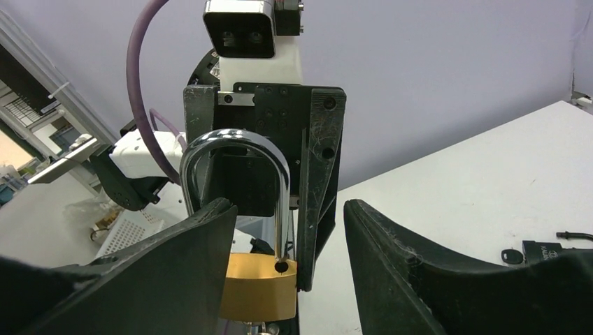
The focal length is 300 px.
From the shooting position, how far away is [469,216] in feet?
1.93

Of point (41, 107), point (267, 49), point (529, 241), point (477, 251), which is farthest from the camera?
point (41, 107)

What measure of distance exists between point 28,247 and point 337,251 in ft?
7.94

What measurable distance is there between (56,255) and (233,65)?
8.940 feet

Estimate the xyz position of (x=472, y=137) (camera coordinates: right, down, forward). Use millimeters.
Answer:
(439, -72, 743)

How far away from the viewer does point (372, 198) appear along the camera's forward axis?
74.2 cm

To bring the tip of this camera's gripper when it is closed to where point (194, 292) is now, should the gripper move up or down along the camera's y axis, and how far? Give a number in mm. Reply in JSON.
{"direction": "down", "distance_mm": 20}

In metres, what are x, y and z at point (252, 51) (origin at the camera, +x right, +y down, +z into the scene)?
(-0.028, -0.076, 0.199)

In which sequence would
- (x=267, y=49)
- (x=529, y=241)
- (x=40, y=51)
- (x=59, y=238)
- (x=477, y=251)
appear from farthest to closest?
(x=59, y=238)
(x=40, y=51)
(x=477, y=251)
(x=529, y=241)
(x=267, y=49)

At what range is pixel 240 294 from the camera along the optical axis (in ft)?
0.50

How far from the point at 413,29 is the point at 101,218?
2.89 metres

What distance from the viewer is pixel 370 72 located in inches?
26.95

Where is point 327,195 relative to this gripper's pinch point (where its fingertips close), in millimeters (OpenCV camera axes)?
(26, 2, 65)

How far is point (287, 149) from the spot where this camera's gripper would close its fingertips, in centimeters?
6.9

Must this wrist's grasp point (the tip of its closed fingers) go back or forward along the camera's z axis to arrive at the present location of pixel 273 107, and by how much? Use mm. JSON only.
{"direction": "forward", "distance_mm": 56}

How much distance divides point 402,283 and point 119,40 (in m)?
0.72

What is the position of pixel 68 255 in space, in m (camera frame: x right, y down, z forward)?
(-1.714, 0.671, 2.280)

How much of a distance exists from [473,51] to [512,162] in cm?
25.7

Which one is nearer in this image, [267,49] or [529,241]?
[267,49]

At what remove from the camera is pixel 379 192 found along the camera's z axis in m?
0.75

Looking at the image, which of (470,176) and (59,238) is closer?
(470,176)

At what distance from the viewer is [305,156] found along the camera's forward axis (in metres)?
0.19

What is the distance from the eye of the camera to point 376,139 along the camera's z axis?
78.3 centimetres

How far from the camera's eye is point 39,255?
210.8 cm

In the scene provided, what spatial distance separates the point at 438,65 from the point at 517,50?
171mm

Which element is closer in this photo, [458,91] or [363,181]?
[458,91]

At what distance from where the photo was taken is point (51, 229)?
2.25 m
